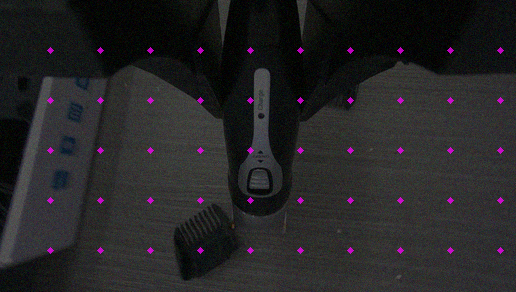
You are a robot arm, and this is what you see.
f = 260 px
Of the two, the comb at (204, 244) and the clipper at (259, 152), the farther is the comb.
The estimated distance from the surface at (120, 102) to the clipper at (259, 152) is 0.197 metres.
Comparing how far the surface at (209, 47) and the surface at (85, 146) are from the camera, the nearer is the surface at (209, 47).
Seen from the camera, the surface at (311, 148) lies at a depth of 0.229 metres.
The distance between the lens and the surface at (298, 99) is 0.119 metres.
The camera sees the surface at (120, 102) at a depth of 0.258 metres.
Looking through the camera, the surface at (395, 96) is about 0.227 metres away.
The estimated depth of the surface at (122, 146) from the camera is 0.250 metres.
